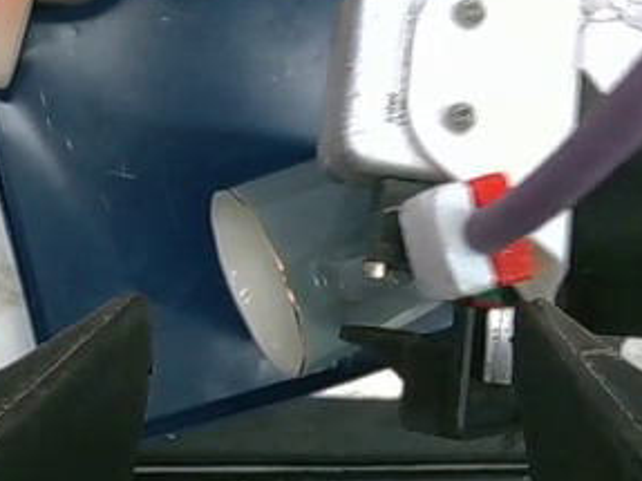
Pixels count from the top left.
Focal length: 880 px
> what depth is the tray near (x=162, y=110) at
[centimeters]
38.8 cm, roughly.
> Estimate how far from the lens the point at (x=155, y=267) is. [centimeters]
Looks like 39.1 cm.
> I want to know how far the point at (x=316, y=126) is from the camera. [centimeters]
Maybe 40.9 cm.
